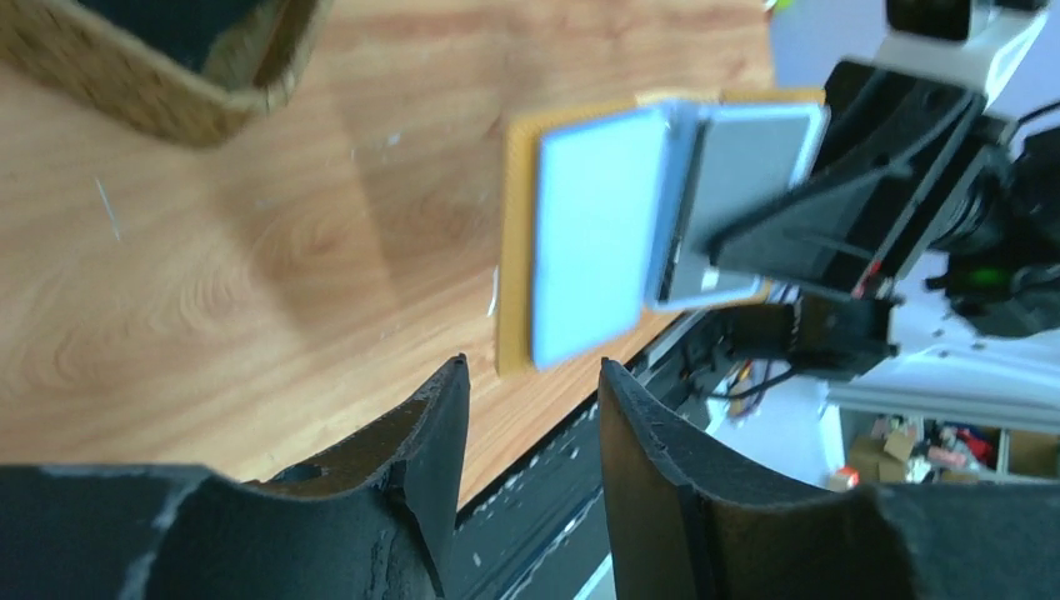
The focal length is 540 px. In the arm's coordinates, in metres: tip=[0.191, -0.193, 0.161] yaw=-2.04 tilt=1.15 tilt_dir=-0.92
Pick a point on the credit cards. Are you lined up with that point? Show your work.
Credit cards: at (595, 231)
Where the gripper would land if lowered vertically: (310, 354)
Offset right in the picture ≈ 0.044 m
Offset up in the picture ≈ 0.047 m
Picture right, in the arm's axes = (cos(yaw), sin(yaw)) = (cos(-2.04), sin(-2.04)) = (-0.452, -0.892)
Picture up, in the arm's axes = (-sin(yaw), cos(yaw)) = (0.892, -0.452)
Move = offset right * picture right + offset up * picture up = 0.044 * (-0.452, -0.892) + 0.047 * (0.892, -0.452) = (0.022, -0.060) m
Target = tip + move = (0.191, -0.193) + (0.022, -0.060) = (0.213, -0.253) m
Length of the move = sqrt(0.022^2 + (-0.060)^2) = 0.064 m
Lined up (within 0.02 m)? 0.064 >= 0.02, so no
